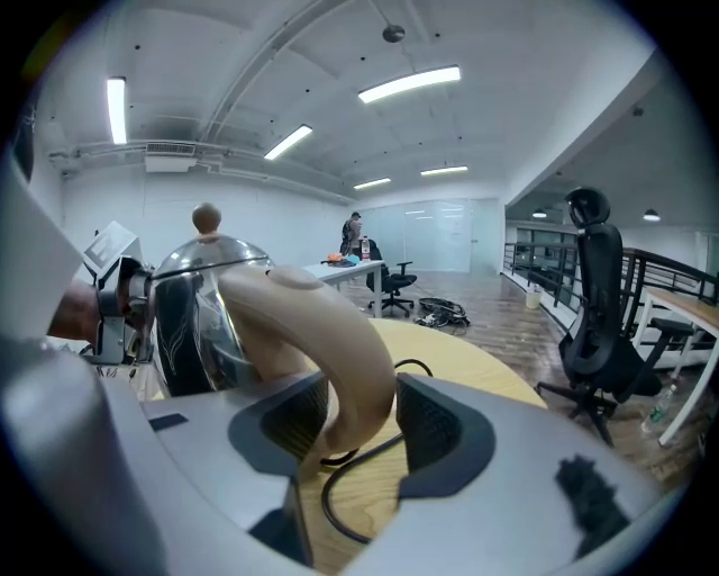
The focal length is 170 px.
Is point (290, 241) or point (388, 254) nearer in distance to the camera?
point (290, 241)

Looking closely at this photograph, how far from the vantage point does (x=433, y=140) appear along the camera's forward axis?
3.429 m

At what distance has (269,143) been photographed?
2916mm

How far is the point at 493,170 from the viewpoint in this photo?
3.773m

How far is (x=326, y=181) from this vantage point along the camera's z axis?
482.0 cm

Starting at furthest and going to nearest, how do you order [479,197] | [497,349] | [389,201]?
[389,201], [479,197], [497,349]

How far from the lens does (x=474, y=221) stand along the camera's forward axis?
4.530 m

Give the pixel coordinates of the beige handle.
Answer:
[326, 338]

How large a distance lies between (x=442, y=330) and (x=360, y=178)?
6.047 metres

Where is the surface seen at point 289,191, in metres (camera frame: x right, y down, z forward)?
(-2.041, -2.737, 4.169)

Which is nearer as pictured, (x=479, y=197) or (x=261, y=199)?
(x=261, y=199)

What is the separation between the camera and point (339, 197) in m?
5.317

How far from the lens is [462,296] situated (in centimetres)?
277.6

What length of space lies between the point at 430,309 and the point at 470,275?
10.995 feet

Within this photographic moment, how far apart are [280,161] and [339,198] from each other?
2.422m

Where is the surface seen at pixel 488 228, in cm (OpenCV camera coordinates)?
(389.6, -186.3, 437.1)

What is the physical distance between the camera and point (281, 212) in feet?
13.457

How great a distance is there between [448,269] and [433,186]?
2.821m
